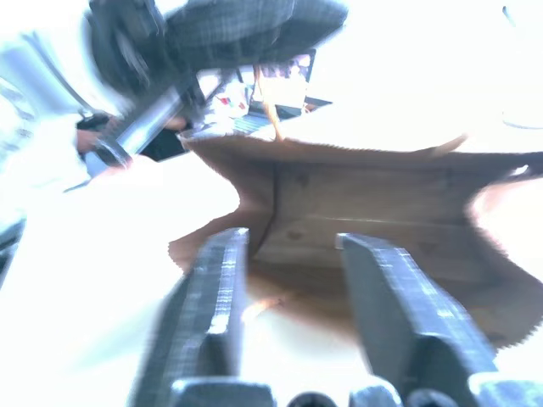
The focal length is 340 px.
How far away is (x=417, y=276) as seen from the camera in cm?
6.9

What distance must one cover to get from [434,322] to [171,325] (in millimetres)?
48

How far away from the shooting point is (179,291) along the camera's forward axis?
0.066 metres

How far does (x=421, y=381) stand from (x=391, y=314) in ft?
0.042

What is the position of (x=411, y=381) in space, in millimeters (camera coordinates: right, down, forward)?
(27, 34, 63)

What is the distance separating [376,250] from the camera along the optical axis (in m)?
0.078

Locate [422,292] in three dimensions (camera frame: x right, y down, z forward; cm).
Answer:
(3.0, 1.8, 6.6)

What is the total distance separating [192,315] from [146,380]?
12mm

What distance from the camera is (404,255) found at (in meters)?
0.077

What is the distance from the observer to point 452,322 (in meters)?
0.061

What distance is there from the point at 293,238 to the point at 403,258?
0.149 m

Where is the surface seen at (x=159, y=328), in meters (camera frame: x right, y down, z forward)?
(-0.020, 0.023, 0.060)

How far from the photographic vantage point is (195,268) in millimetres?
71

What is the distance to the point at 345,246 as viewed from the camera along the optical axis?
9.7 cm

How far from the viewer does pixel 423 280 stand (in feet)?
0.226

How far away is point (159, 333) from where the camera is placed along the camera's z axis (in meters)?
0.059
